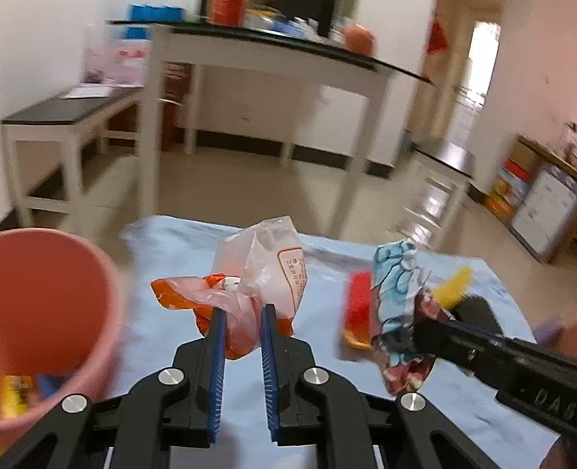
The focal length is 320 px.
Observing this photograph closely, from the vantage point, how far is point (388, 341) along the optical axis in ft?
0.504

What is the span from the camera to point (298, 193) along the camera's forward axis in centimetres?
169.3

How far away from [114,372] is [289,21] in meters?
1.677

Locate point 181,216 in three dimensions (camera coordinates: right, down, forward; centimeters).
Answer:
(-44.1, -7.3, 126.2)

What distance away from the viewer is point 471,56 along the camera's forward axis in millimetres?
2635

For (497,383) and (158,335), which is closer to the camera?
(497,383)

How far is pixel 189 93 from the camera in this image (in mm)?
1635

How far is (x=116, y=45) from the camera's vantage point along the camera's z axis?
1.319 metres

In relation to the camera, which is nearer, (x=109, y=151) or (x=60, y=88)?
(x=60, y=88)

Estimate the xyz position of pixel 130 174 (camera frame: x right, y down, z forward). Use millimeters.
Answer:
(-791, -307, 1442)

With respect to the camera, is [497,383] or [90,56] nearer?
[497,383]

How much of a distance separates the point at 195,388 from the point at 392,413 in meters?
0.053

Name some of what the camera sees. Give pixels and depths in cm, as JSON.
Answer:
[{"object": "white table", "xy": [267, 65], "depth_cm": 70.7}, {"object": "pink bin", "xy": [10, 323], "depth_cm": 25.2}]

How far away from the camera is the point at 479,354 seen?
0.127m

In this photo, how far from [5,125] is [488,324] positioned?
4.203 ft

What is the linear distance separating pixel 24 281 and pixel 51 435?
30.8 centimetres

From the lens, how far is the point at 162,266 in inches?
11.90

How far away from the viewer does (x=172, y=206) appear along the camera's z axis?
130.9 centimetres
